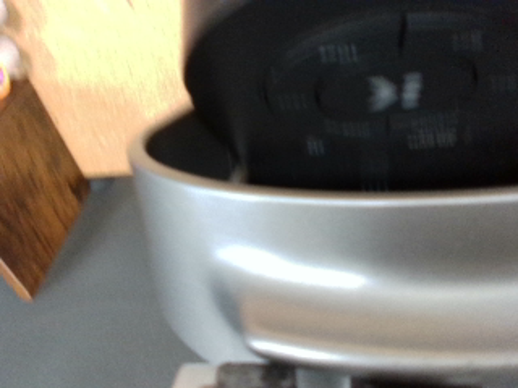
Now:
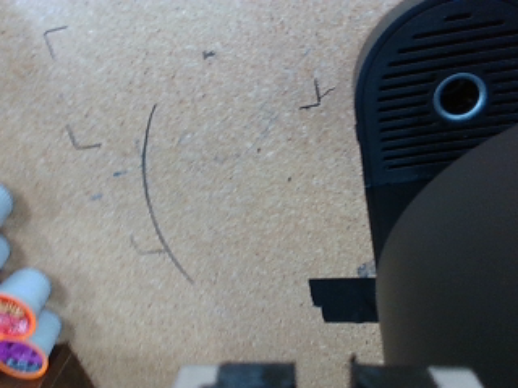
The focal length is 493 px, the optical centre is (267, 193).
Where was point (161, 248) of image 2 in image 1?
out of view
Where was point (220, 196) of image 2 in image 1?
out of view
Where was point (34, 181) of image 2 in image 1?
out of view
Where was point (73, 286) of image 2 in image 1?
[27, 10]
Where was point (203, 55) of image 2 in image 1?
out of view
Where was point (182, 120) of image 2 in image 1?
out of view
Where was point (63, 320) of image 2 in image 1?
[20, 48]
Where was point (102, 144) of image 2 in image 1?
out of view
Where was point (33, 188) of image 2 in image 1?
out of view
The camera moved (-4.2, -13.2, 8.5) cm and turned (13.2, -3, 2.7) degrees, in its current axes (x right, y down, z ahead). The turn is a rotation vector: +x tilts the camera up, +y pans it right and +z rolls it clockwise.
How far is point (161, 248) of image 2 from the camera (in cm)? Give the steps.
In image 1: out of view, so can't triangulate
Depth by eye ≈ 40.2 cm
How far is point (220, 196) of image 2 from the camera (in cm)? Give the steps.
In image 1: out of view, so can't triangulate
Depth by eye ≈ 37.0 cm
